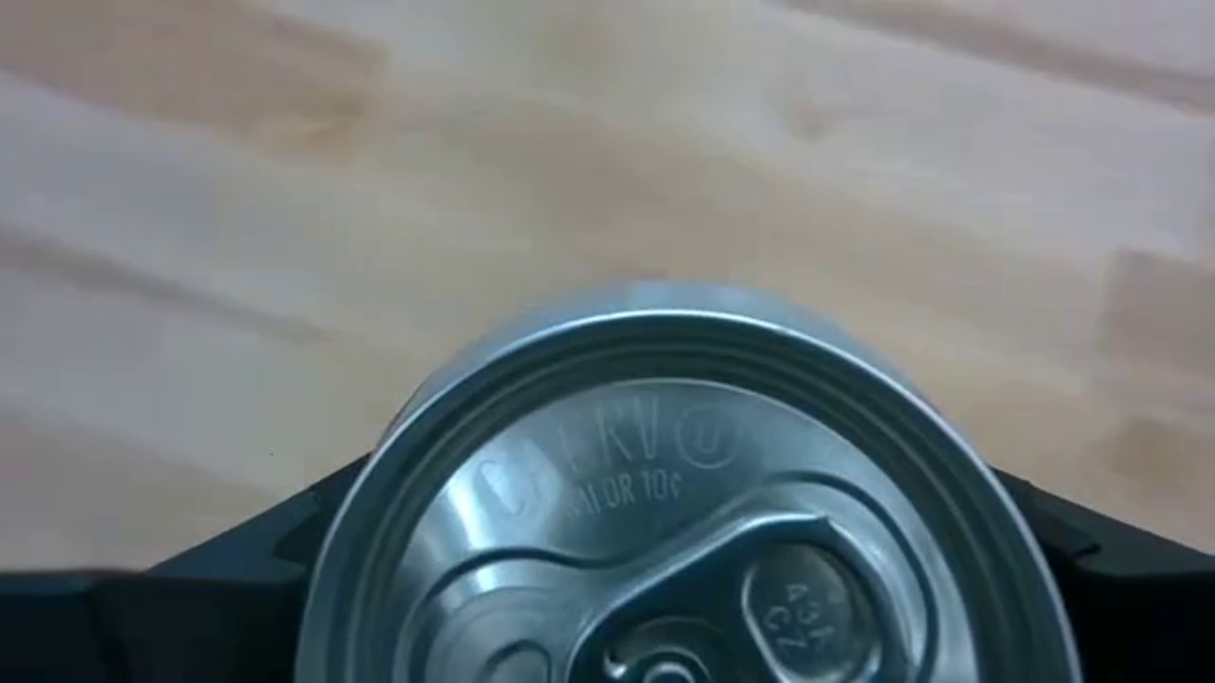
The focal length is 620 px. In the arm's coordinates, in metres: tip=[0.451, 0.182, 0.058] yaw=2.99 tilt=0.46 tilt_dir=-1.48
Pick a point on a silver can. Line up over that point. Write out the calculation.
Silver can: at (669, 501)
Where the gripper would land: (663, 442)
Error right in the image ~ 0.001 m
Error up in the image ~ -0.003 m
Image right, in the arm's axes = (cos(yaw), sin(yaw)) = (cos(2.99), sin(2.99)) = (-0.989, 0.151)
Image up, in the arm's axes = (-sin(yaw), cos(yaw)) = (-0.151, -0.989)
Move = error right * image right + error up * image up = 0.001 * (-0.989, 0.151) + (-0.003) * (-0.151, -0.989) = (-0.001, 0.003) m
Goal = tip + move = (0.451, 0.182) + (-0.001, 0.003) = (0.450, 0.185) m
Distance to move = sqrt((-0.001)**2 + 0.003**2) = 0.003 m
Already lined up (within 0.02 m)? 0.003 < 0.02, so yes
